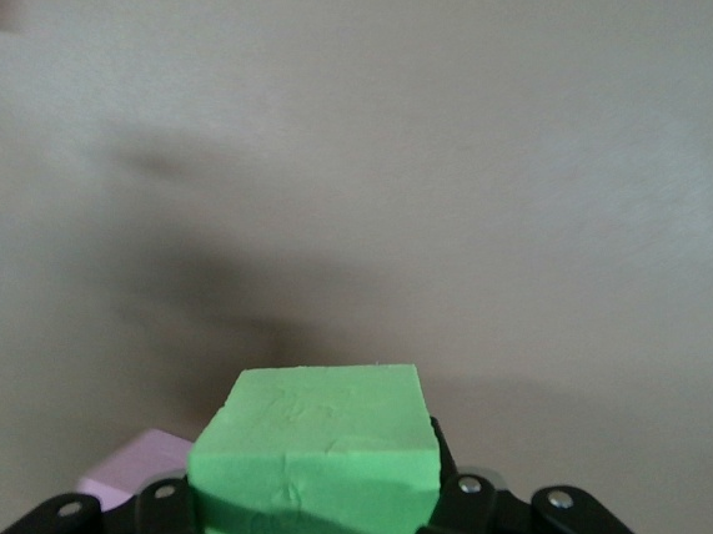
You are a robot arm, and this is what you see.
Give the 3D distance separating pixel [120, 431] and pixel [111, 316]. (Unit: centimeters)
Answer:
7.4 cm
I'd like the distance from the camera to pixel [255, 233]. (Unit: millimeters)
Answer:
288 mm
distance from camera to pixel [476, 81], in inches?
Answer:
10.3 in
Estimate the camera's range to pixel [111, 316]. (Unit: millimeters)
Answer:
307 mm
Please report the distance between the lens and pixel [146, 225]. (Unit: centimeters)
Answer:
30.0 cm
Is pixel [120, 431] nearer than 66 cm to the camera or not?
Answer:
Yep
